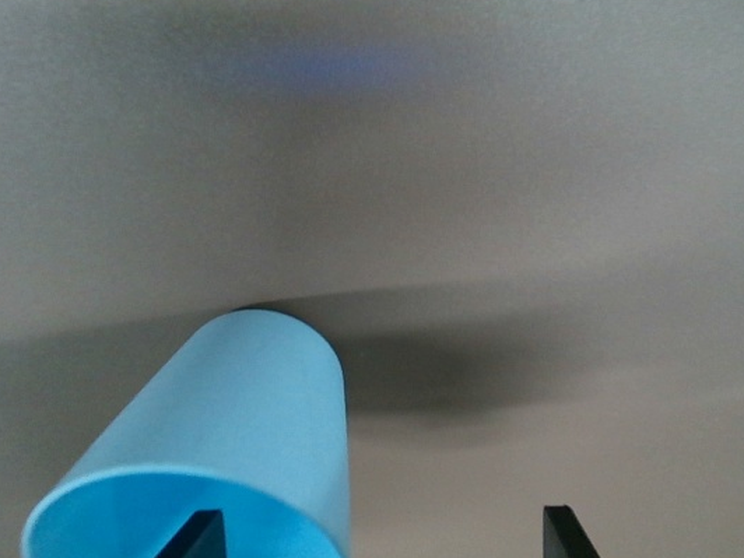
The cup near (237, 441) sits 0.057 m from the gripper's fingertips.
